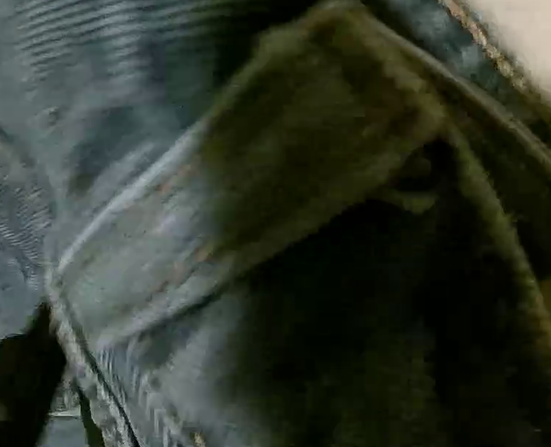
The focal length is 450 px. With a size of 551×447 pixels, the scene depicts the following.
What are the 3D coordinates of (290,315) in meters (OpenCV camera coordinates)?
(0.002, 0.013, 0.064)

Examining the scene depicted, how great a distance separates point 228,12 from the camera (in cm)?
6.2

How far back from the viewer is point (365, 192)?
0.207ft

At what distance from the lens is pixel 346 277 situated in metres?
0.07

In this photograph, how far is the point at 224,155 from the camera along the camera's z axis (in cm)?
6.2

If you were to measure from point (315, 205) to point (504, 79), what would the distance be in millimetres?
45

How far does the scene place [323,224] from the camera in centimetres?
6.3

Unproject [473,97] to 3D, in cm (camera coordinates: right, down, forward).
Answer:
(3.5, -2.0, 7.0)

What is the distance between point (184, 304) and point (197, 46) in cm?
3.9

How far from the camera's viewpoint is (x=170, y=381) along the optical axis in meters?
0.07

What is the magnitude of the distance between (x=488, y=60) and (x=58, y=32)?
81 mm

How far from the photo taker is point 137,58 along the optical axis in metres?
0.06

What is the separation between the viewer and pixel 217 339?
0.06 meters

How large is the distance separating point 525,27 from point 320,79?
47mm

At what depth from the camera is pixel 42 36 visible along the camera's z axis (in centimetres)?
7.3

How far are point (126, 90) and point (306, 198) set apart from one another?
1.32 inches

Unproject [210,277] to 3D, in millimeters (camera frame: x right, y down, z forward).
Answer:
(-9, 8, 64)

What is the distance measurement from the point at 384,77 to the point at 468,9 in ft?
0.10
